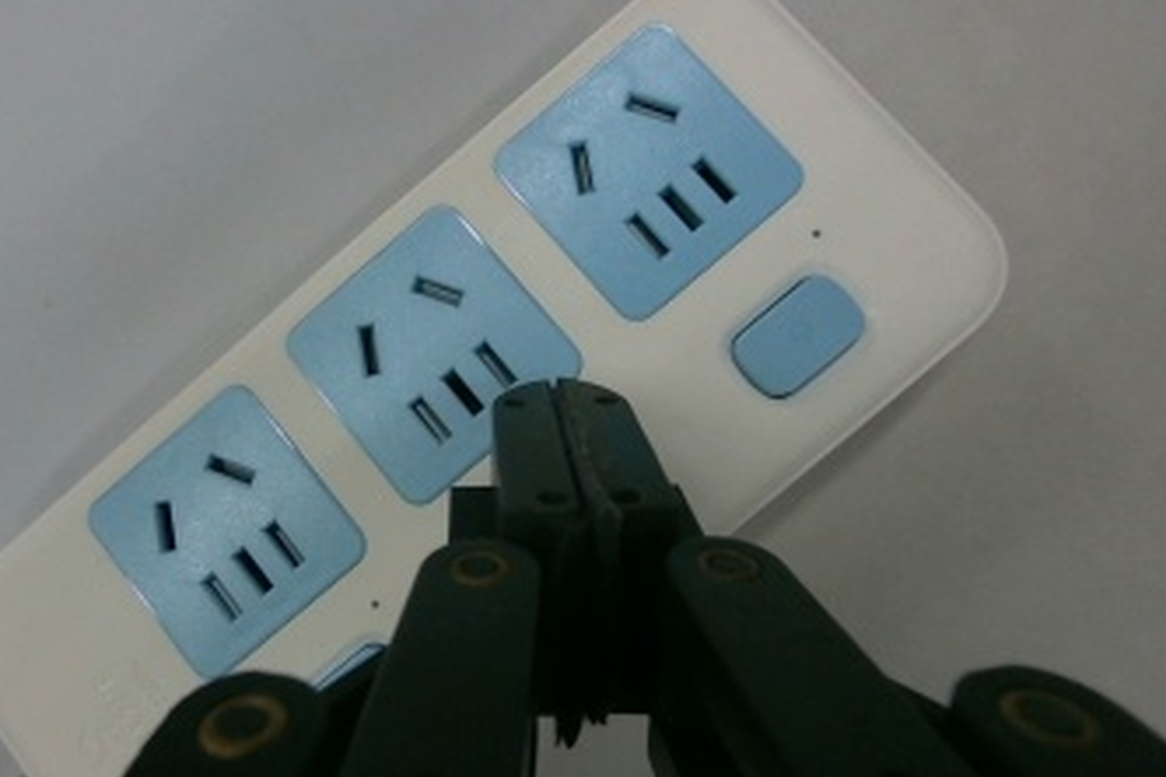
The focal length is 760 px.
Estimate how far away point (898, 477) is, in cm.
13.5
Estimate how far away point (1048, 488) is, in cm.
13.2
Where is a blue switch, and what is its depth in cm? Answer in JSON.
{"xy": [796, 334], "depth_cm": 10.8}
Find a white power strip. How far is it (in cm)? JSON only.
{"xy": [488, 341], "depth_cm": 11.4}
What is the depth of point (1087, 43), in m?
0.14
